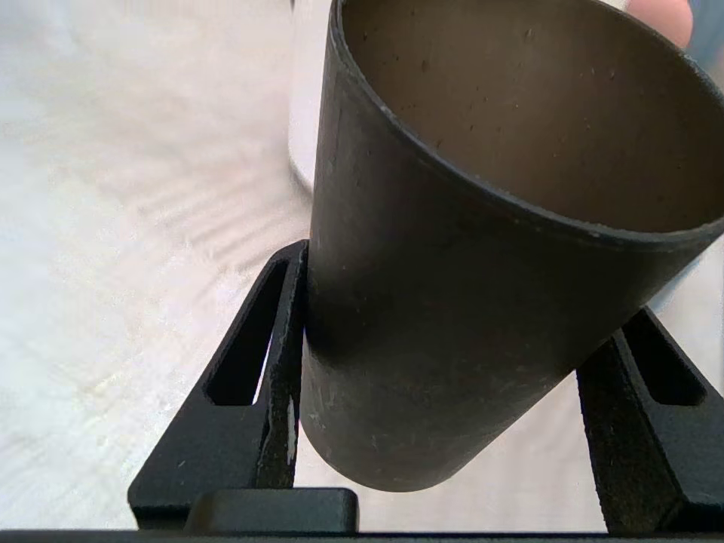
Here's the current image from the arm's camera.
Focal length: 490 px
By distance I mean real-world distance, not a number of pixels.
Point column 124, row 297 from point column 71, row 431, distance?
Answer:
About 8.4 centimeters
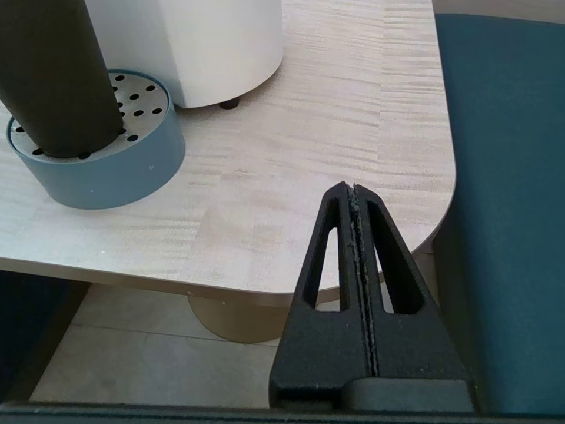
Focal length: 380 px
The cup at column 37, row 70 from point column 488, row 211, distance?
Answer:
About 68.5 centimeters
